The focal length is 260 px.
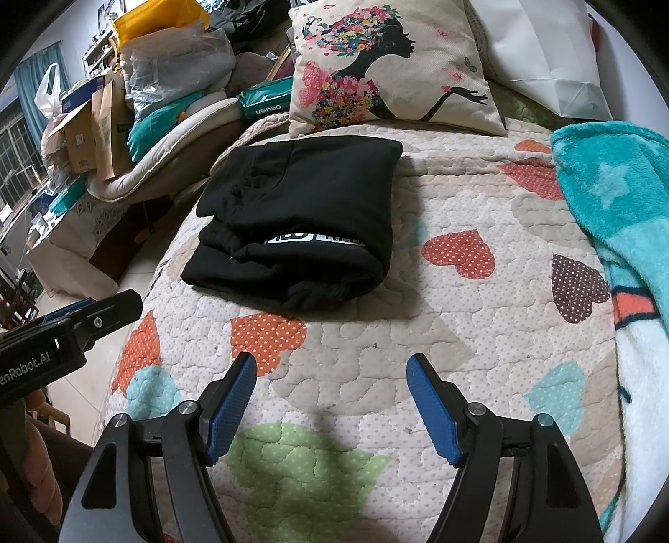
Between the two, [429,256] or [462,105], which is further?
[462,105]

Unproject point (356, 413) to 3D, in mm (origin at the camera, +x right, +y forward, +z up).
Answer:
(15, 139, -75)

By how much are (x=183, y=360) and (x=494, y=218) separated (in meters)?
0.31

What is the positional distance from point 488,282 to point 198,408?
202 millimetres

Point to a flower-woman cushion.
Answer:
(389, 67)

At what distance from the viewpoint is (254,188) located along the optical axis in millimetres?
217

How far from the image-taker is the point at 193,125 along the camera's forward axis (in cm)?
41.7

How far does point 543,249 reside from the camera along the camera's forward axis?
0.17 m

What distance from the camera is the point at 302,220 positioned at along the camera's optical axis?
15.8cm

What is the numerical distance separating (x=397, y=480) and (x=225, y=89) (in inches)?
37.29

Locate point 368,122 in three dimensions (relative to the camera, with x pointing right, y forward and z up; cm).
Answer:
(6.4, 36.2, 27.7)

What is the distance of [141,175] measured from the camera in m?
0.48

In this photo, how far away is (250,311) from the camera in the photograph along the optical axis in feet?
0.65

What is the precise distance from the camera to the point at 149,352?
192mm

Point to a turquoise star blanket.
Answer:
[615, 200]

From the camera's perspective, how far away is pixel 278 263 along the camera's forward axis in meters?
0.17

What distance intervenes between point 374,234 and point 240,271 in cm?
10.1

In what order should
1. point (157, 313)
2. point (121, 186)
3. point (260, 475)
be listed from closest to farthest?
point (260, 475)
point (157, 313)
point (121, 186)

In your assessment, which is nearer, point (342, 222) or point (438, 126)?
point (342, 222)
